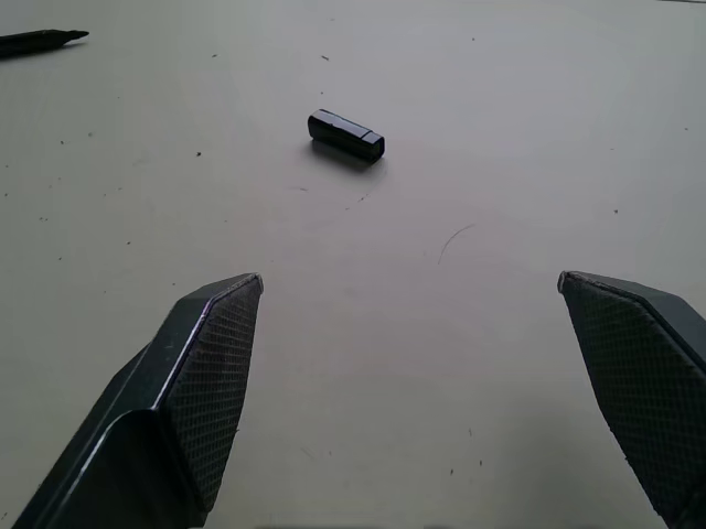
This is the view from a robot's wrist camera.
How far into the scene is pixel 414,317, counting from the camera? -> 12.3 centimetres
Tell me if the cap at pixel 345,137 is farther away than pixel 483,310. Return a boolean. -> true
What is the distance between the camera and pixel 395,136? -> 18.2 centimetres
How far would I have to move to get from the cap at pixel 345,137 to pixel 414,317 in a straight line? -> 8.2 centimetres
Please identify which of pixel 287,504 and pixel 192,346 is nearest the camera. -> pixel 192,346
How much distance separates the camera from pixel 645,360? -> 7.1 centimetres
